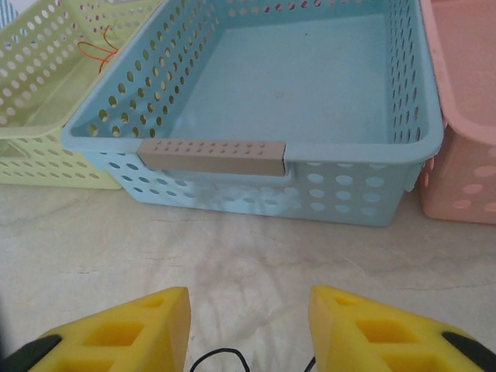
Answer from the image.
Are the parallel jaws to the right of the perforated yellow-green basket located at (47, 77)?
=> Yes.
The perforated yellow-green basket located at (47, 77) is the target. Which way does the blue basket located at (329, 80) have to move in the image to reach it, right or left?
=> Left.
